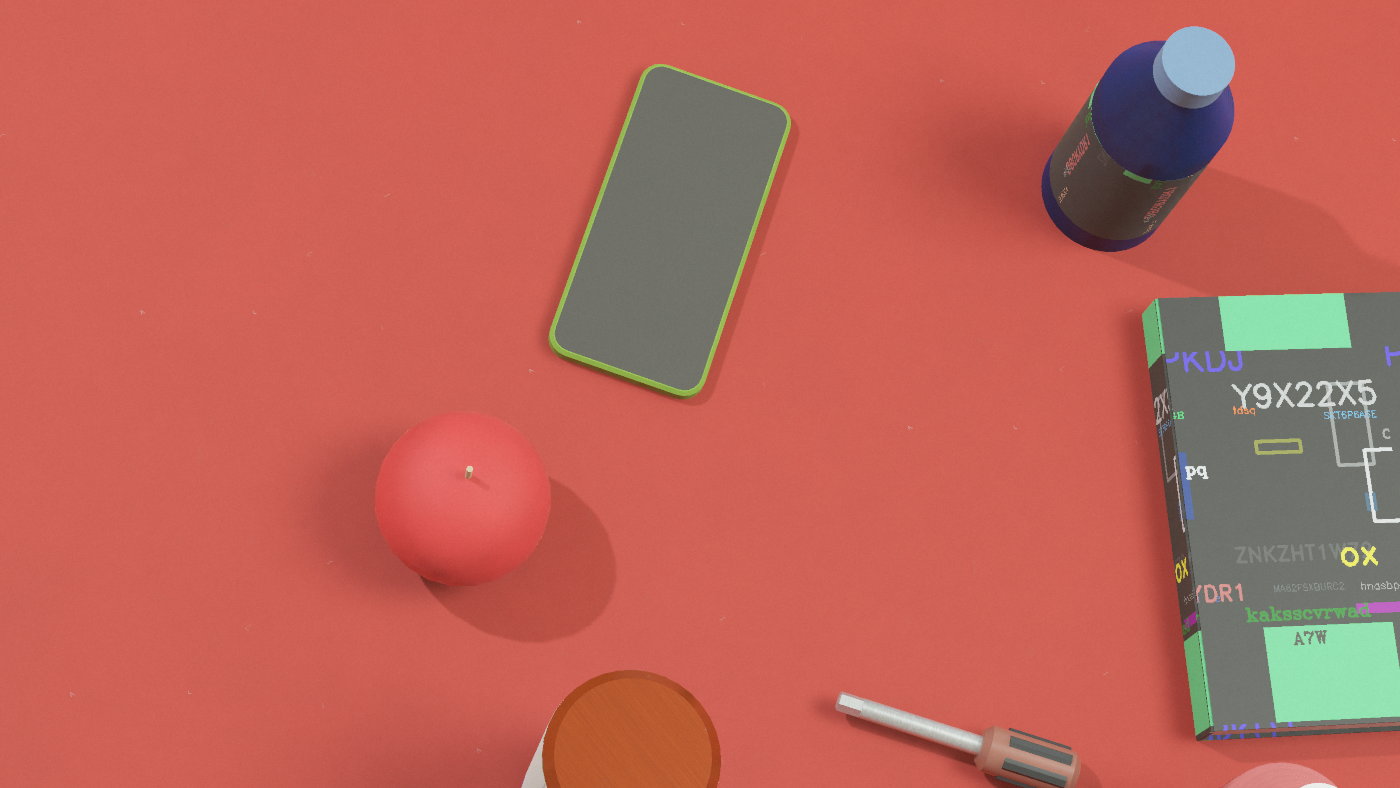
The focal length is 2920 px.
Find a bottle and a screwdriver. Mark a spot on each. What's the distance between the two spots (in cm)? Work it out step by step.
Bottle: pixel (1141, 140), depth ≈ 118.8 cm
Screwdriver: pixel (988, 748), depth ≈ 118.9 cm
Offset in the image plane ≈ 25.5 cm
Depth offset = 118.9 - 118.8 = 0.1 cm
Distance = sqrt(offset in the image plane^2 + depth offset^2) = sqrt(25.5^2 + 0.1^2) = 25.5 cm
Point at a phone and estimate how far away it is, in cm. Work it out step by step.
Pixel: (670, 232)
Edges: (595, 204), (746, 258)
Size in the image = sqrt((746 - 595)^2 + (258 - 204)^2) = 160 px
Real size ≈ 6.9 cm
Depth = focal length * real size / size in the image = 2920 * 6.9 / 160 = 125.9 cm
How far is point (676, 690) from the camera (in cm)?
107.4
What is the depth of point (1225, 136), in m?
1.20
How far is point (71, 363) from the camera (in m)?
1.21
